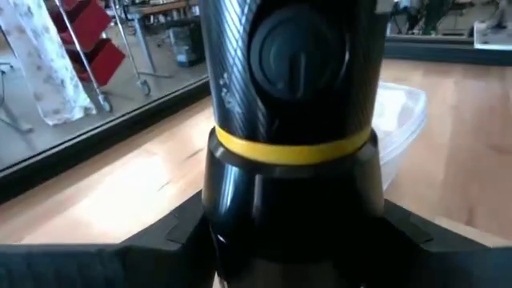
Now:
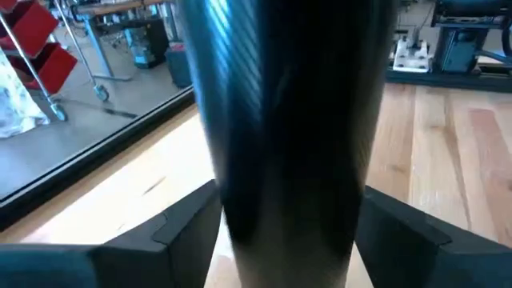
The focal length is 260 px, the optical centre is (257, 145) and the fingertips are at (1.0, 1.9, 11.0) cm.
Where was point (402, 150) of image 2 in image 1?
[499, 130]
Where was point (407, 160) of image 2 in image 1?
[507, 140]
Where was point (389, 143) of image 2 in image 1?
[480, 122]
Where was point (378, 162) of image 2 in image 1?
[473, 141]
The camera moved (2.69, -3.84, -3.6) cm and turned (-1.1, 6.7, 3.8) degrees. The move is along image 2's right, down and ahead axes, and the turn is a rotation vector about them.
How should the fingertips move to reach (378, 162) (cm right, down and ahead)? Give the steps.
Match in image 1: (473, 141)
Lens distortion: small
Without the rotation = (473, 141) rotated by (1.1, -6.7, -3.8) degrees = (425, 124)
Shift in x = 425 - 378 = 47 px
Pixels from centre = 425 - 257 = 168 px
Depth = (focal length * move right - pixels from centre * move ahead) / shift = (260 * 2.69 - 168 * (-3.6)) / 47 = (699.4 - (-604.8)) / 47 = 1304.2 / 47 = 27.7 cm
Right of the camera = (x - centre x) * depth / focal length = (378 - 257) * 27.7 / 260 = 12.9 cm
Down from the camera = (y - centre y) * depth / focal length = (162 - 145) * 27.7 / 260 = 1.8 cm
Offset = (right, down, depth) - fingertips = (12.9, 1.8, 27.7) - (1.0, 1.9, 11.0) = (11.9, -0.1, 16.7) cm
Would closing now pinch that exact spot? no
